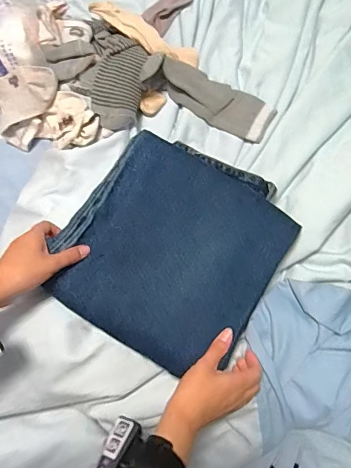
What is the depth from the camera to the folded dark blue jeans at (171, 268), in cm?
55.0
